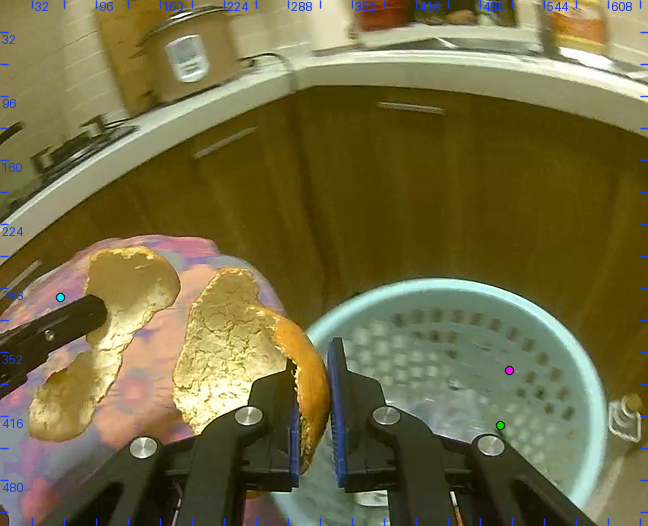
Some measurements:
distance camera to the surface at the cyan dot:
14.1 in
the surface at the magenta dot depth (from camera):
11.9 in
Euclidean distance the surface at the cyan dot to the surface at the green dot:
23.4 in
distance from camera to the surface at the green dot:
13.1 in
